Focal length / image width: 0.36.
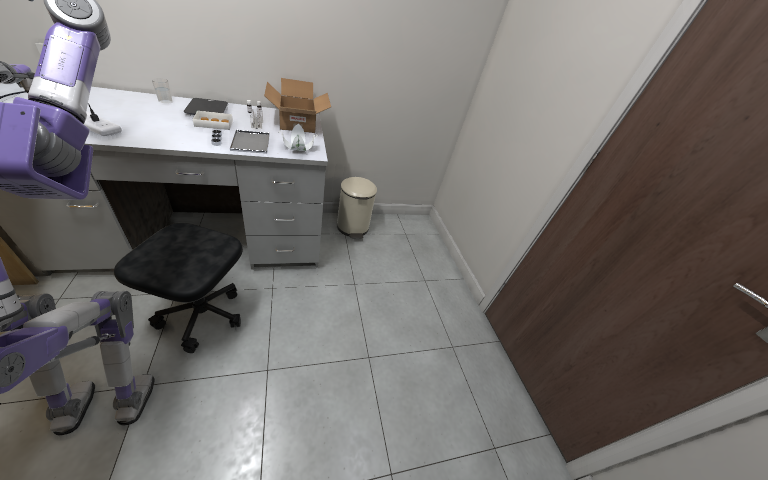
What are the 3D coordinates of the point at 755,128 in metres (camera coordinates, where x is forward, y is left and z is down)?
(0.766, -0.971, -0.291)

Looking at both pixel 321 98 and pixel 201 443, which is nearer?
pixel 201 443

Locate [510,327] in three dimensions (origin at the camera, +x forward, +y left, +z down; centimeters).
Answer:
(163.9, -70.7, 48.9)

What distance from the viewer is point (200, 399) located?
1213 millimetres

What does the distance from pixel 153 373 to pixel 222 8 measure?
66.73 inches

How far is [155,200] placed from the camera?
1.739 metres

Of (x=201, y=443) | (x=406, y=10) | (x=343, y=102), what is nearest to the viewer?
(x=201, y=443)

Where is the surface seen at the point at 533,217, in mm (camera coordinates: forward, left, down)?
(1475, -752, -113)

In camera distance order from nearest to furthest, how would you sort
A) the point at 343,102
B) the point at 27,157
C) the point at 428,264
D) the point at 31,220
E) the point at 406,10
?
the point at 27,157
the point at 31,220
the point at 406,10
the point at 343,102
the point at 428,264

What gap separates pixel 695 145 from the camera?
881 mm

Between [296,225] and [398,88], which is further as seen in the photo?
[398,88]

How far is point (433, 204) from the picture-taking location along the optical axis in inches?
99.54

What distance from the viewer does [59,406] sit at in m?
1.018

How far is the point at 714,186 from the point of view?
2.761 feet

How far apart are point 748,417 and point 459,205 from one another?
1.591 m

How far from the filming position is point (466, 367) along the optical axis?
1.555m

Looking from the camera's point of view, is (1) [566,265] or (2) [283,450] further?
(1) [566,265]

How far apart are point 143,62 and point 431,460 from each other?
2296 mm

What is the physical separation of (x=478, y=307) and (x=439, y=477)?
962mm

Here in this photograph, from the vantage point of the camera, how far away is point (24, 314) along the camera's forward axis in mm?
880

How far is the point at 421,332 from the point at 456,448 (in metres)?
0.557

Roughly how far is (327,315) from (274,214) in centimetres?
61.6

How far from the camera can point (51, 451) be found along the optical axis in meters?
1.014
